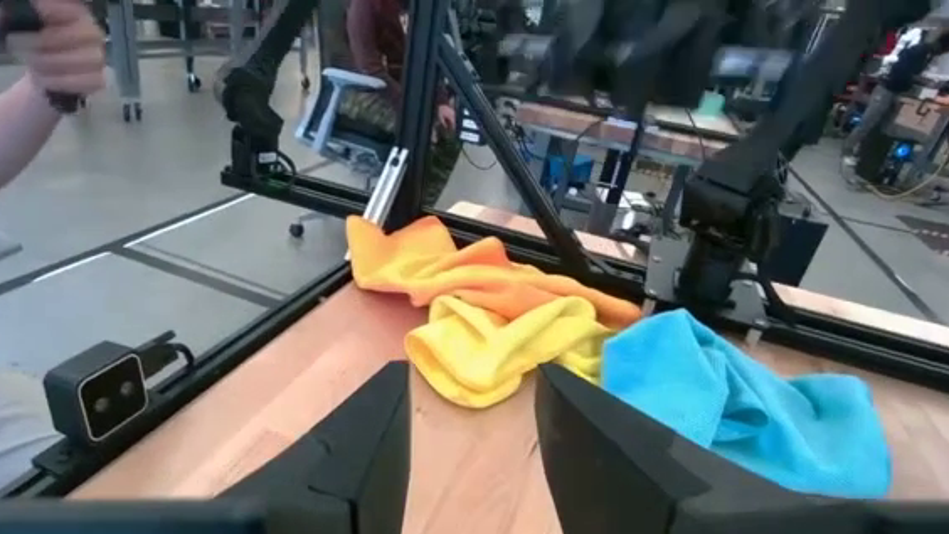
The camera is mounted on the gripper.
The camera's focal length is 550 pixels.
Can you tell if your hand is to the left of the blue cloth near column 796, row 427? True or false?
true
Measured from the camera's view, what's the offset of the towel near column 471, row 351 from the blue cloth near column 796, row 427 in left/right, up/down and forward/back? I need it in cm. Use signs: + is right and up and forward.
-24.0, 5.4, 3.5
